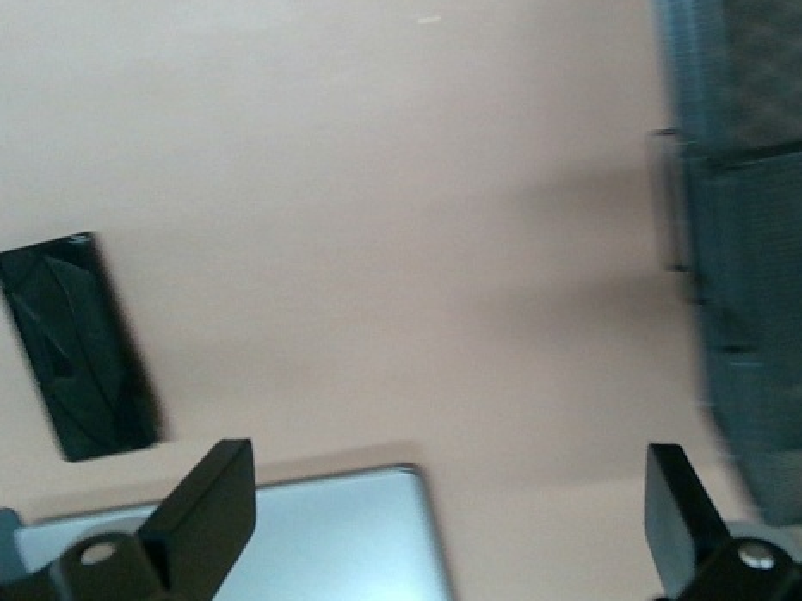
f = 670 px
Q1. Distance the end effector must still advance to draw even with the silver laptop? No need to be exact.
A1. The silver laptop is 30cm ahead.

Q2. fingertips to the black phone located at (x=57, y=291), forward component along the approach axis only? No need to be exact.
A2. It's 29cm.

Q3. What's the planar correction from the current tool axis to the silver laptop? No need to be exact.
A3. I'd say 10cm to the left and 22cm down.

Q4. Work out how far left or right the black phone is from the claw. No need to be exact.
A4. Close to 29cm to the left.

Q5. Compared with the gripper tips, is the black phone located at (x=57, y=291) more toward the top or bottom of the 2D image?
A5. The black phone located at (x=57, y=291) is closer to the top edge than the gripper tips.

